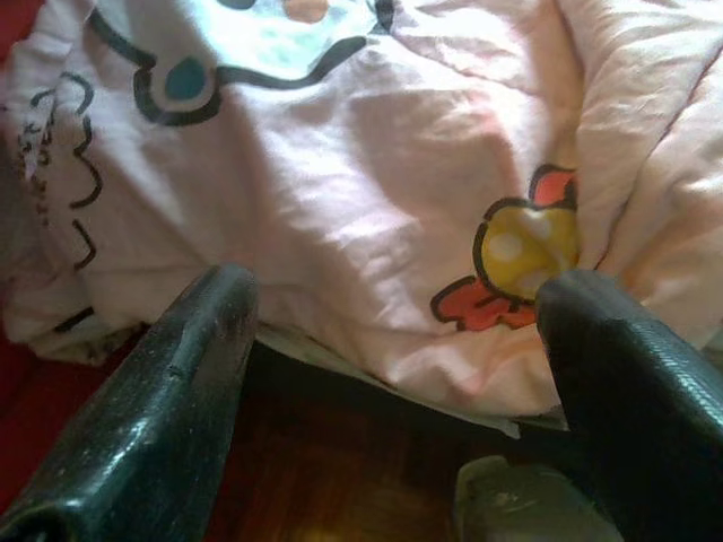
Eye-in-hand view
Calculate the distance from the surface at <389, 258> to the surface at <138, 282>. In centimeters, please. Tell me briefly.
Around 15.1 cm, point to point.
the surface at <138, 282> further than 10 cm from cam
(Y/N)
Y
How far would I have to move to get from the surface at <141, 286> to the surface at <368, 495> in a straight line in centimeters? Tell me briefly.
About 37.8 cm, straight-line.
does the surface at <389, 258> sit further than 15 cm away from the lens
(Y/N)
Y
